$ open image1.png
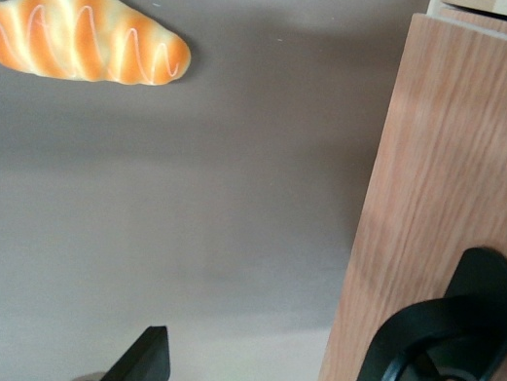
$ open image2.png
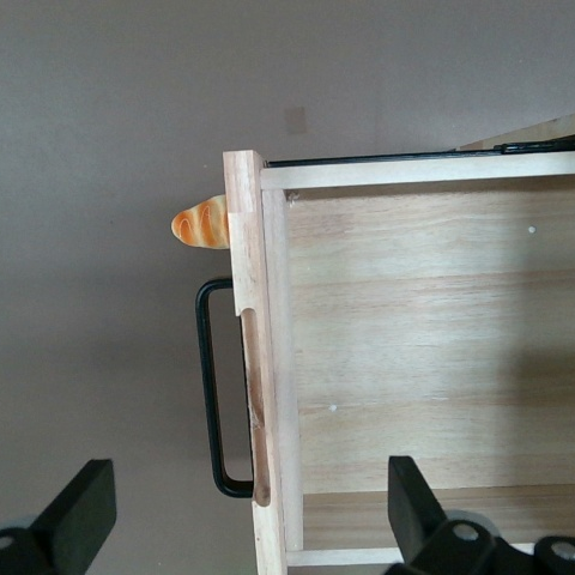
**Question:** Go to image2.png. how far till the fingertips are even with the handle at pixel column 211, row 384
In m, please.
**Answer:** 0.165

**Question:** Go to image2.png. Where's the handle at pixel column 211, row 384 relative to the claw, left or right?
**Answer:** left

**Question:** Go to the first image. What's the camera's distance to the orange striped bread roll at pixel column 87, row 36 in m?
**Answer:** 0.248

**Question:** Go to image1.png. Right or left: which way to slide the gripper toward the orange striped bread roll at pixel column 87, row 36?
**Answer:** left

